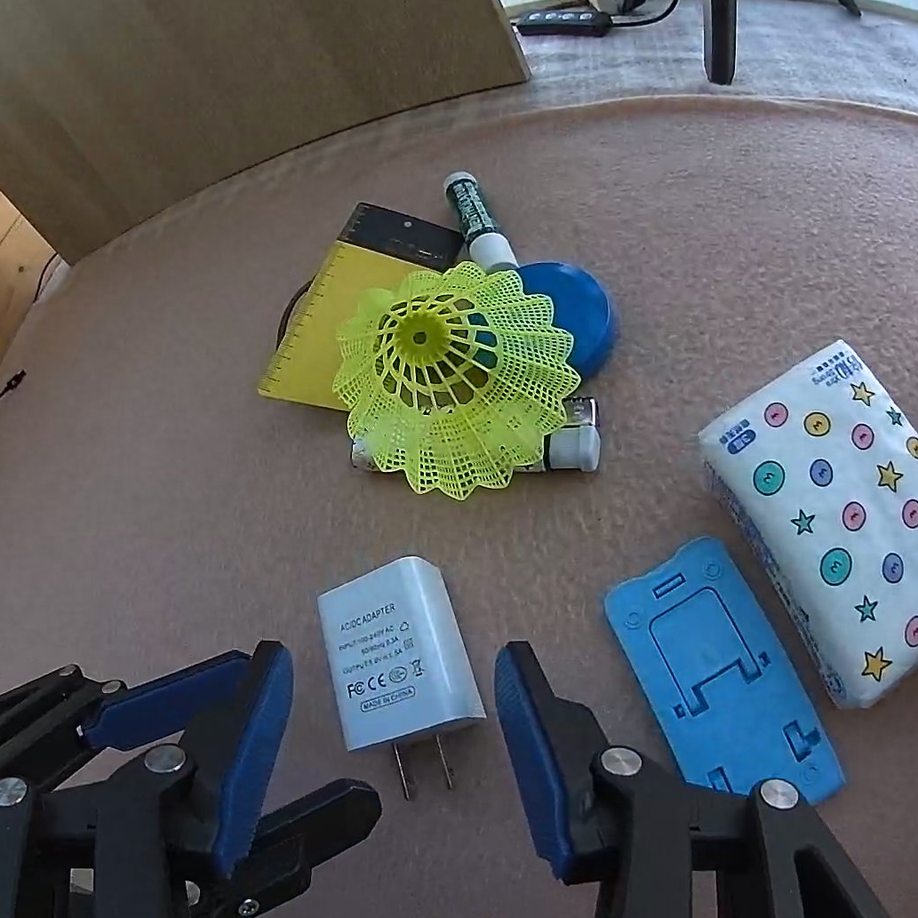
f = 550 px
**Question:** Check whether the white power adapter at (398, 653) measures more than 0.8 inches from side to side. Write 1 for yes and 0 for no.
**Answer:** 1

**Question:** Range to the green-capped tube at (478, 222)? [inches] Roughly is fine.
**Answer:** 8 inches

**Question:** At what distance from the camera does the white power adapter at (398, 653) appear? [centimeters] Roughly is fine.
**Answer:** 14 centimeters

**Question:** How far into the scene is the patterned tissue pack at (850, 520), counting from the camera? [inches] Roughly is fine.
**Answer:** 3 inches

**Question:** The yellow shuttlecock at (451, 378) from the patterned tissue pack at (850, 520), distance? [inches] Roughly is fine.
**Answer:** 5 inches

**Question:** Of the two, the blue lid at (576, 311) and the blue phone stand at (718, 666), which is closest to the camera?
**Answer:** The blue phone stand

